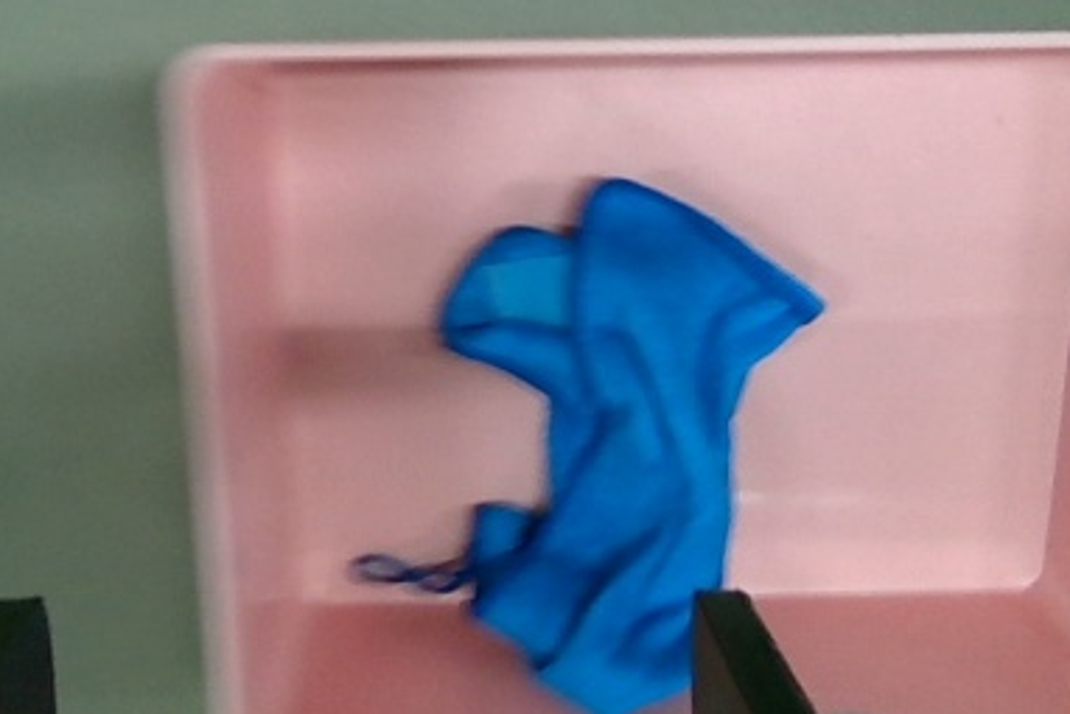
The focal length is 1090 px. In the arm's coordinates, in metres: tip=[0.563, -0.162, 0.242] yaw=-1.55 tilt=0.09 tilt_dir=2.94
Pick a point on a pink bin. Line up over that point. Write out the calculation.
Pink bin: at (1012, 466)
Spot straight below the gripper: (420, 243)
Offset right in the image: about 0.229 m
Offset up in the image: about -0.093 m
Image right, in the arm's axes = (cos(yaw), sin(yaw)) = (cos(-1.55), sin(-1.55)) = (0.021, -1.000)
Image up, in the arm's axes = (-sin(yaw), cos(yaw)) = (1.000, 0.021)
Move = offset right * image right + offset up * image up = 0.229 * (0.021, -1.000) + (-0.093) * (1.000, 0.021) = (-0.088, -0.231) m
Target = tip + move = (0.563, -0.162) + (-0.088, -0.231) = (0.475, -0.393) m
Length of the move = sqrt((-0.088)^2 + (-0.231)^2) = 0.247 m
Lined up already (within 0.02 m)? 0.247 >= 0.02, so no
